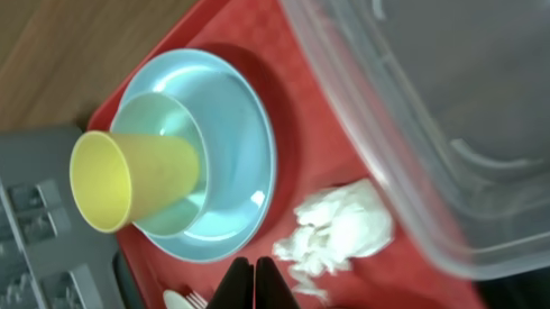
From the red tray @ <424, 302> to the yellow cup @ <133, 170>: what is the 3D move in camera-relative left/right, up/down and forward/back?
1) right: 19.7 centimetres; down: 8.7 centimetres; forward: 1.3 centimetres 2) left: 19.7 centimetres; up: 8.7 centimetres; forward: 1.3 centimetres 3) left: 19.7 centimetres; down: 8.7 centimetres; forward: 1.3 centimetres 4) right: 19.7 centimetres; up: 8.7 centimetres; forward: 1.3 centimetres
2
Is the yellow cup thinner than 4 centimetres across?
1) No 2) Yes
1
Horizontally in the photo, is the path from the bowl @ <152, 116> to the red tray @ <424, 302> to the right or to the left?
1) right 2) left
1
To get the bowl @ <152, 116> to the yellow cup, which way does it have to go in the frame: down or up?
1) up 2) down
2
